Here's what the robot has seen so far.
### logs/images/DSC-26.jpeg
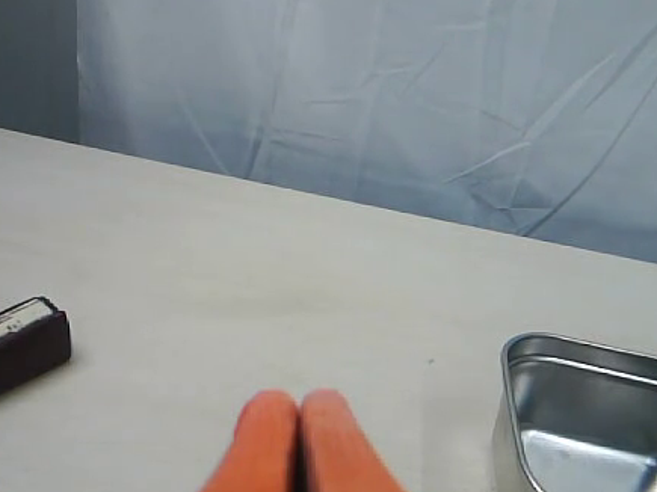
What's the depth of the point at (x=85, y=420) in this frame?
~15.5 in.

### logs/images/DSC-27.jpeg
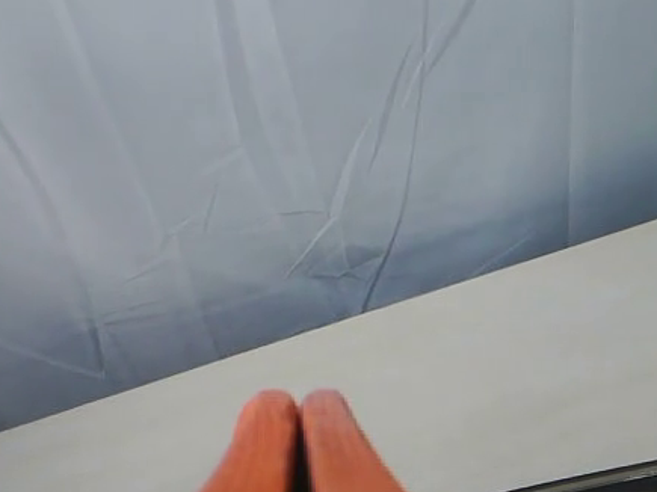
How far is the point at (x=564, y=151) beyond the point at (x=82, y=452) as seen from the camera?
~6.0 in.

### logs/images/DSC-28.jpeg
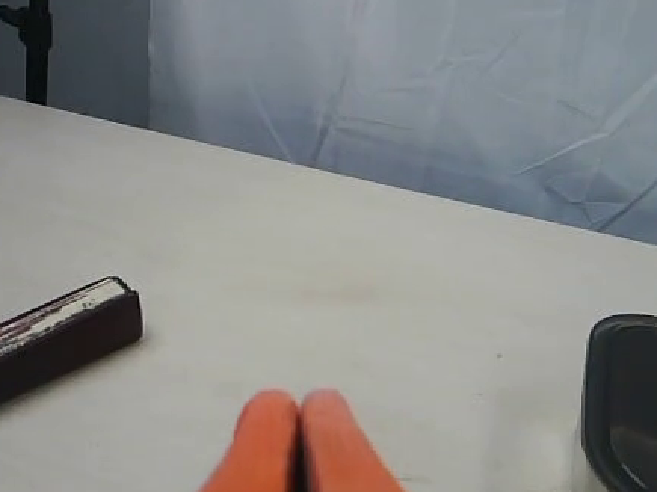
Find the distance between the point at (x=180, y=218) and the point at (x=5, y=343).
~8.8 in.

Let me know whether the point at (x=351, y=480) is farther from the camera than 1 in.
Yes.

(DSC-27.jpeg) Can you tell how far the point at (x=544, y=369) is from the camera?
~25.1 in.

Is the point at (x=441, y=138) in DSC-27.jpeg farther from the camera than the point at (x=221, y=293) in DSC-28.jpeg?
Yes.

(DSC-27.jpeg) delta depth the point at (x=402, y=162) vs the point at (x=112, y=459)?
~4.3 in.

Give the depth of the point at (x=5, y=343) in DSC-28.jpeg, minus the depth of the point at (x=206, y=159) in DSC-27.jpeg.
-11.3 in.

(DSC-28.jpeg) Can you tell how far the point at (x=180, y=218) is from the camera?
~22.9 in.

